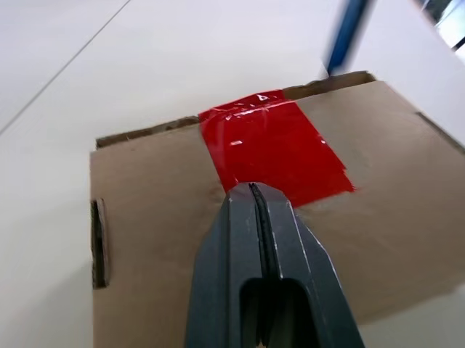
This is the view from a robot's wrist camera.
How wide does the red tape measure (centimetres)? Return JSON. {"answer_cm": 4.7}
